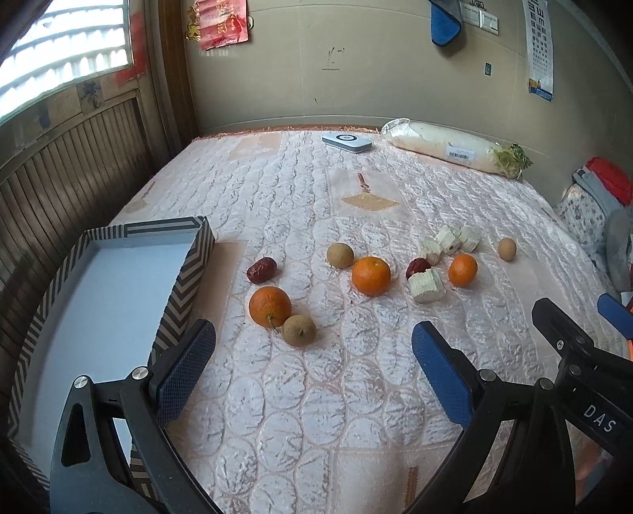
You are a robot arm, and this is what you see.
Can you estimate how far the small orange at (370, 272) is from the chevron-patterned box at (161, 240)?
The vector from the chevron-patterned box at (161, 240) to the small orange at (370, 272) has a length of 24cm.

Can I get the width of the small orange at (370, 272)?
The width across the small orange at (370, 272) works out to 3cm.

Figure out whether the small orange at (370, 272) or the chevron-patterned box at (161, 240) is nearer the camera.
In the comparison between the chevron-patterned box at (161, 240) and the small orange at (370, 272), the closer to the camera is the small orange.

